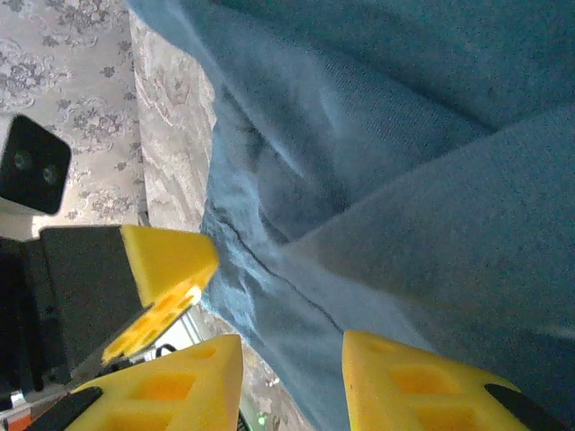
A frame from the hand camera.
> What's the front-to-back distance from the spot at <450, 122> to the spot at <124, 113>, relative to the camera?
Approx. 313 millimetres.
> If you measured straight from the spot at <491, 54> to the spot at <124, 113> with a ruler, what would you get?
Approx. 404 millimetres.
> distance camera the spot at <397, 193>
Approx. 93 millimetres.
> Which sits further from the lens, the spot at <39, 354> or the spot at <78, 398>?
The spot at <39, 354>.
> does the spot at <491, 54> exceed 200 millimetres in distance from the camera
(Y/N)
N.
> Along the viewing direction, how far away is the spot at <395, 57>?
Approx. 93 millimetres.
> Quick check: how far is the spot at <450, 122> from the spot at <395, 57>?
Approx. 24 millimetres.
